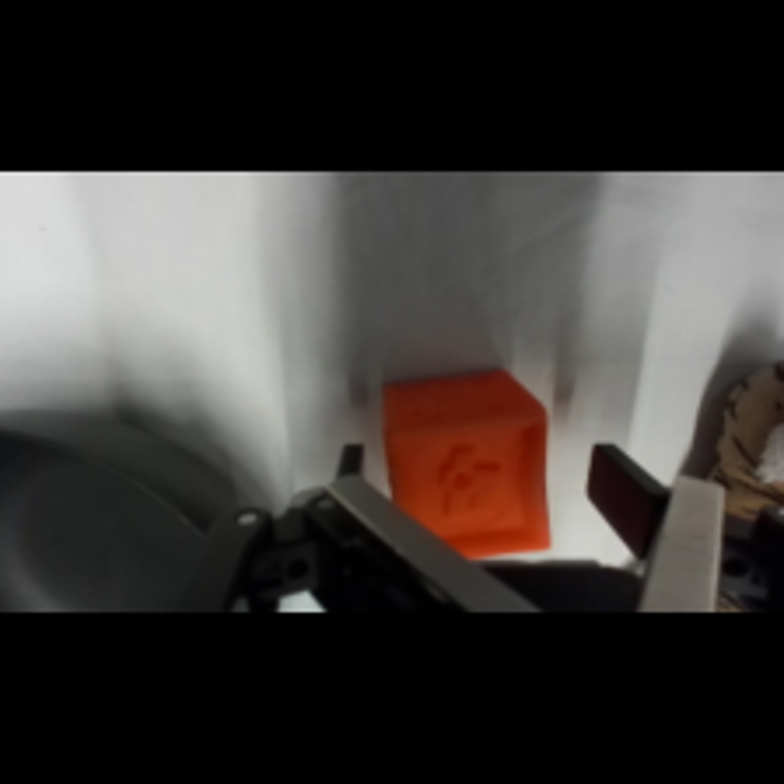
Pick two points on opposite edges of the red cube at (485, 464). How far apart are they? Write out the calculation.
Physical span ≈ 5.4 cm
Edges: (391, 468), (545, 463)
Span in the image = √((545 − 391)² + (468 − 463)²) = 154 px
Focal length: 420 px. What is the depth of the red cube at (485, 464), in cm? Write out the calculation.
Depth = focal length × physical span ÷ span in the image = 420 × 5.4 ÷ 154 = 14.7 cm
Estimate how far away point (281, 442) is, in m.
0.20
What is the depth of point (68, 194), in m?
0.16
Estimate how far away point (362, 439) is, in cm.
19.5
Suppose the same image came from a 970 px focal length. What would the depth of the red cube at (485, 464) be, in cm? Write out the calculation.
Depth = focal length × physical span ÷ span in the image = 970 × 5.4 ÷ 154 = 34.0 cm
